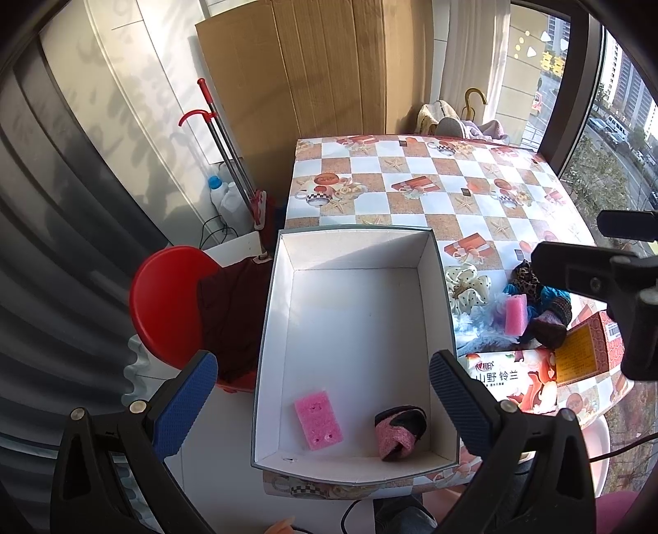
lens-to-point <193, 190> distance: 93.3 centimeters
lens-to-point <348, 105> distance: 63.4 centimeters
lens-to-point <307, 354> distance: 33.8 centimeters
lens-to-point <239, 107> distance: 73.0 centimeters
lens-to-point <170, 116> distance: 70.6 centimeters
lens-to-point <430, 463> distance: 19.5 centimeters
